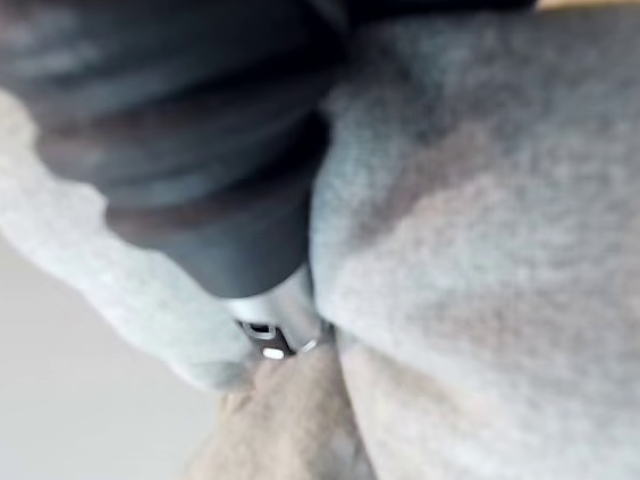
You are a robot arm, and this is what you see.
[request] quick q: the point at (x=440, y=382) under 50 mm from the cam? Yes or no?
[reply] no
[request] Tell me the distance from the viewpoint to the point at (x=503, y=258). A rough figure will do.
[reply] Close to 61 mm.
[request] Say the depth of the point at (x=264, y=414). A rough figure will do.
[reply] Roughly 92 mm from the viewpoint.
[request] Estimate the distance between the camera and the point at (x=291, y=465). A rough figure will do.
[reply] Close to 80 mm.
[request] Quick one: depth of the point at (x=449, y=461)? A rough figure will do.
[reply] 66 mm, roughly.
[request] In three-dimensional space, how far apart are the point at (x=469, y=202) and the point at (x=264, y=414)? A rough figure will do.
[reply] Somewhere around 75 mm.
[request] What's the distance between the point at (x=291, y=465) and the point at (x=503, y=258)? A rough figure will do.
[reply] approx 67 mm
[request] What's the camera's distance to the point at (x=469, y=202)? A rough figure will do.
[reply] About 64 mm from the camera.
